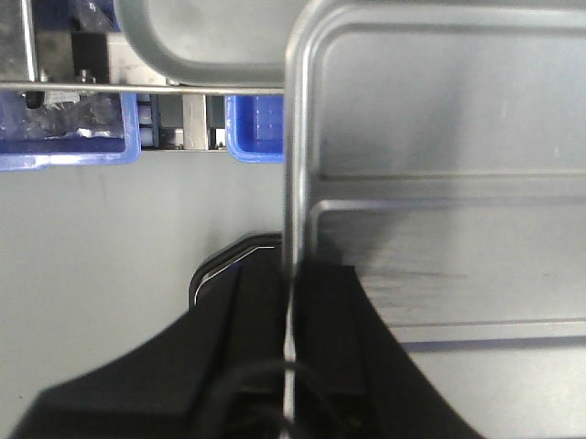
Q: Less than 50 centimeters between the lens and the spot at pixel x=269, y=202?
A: no
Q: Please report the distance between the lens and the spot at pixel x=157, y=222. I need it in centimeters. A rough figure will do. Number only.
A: 96
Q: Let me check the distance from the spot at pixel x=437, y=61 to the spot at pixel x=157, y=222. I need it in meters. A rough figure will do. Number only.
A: 0.90
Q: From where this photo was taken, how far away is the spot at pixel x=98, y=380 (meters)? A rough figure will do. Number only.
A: 0.06
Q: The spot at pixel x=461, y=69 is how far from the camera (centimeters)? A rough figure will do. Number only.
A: 12
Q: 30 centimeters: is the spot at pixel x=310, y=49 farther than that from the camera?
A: no
